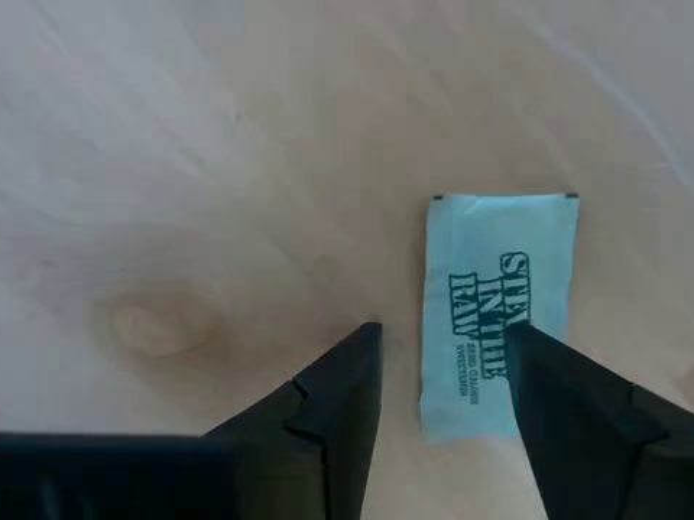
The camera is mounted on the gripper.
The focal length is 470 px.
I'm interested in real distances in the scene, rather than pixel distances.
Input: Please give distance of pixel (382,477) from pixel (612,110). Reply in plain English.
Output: The distance is about 10.5cm.
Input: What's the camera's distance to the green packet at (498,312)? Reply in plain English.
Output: 10.9cm from the camera.
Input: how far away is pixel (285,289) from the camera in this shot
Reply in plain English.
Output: Approximately 10.9cm.
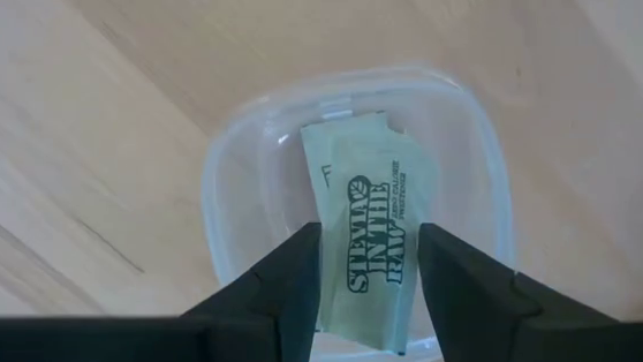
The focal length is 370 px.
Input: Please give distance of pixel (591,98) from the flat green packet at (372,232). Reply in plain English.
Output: The distance is about 11.4cm.
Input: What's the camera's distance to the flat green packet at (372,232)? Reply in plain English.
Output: 9.3cm from the camera.
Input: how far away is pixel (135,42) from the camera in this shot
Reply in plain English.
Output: Approximately 15.0cm.
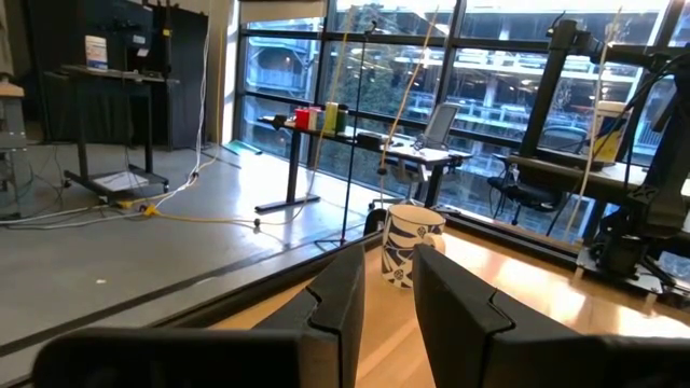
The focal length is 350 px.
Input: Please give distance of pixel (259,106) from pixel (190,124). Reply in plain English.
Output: The distance is about 90.3cm.
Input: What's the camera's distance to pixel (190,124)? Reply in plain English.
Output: 417.5cm from the camera.
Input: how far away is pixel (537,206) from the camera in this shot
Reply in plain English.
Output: Approximately 268.0cm.
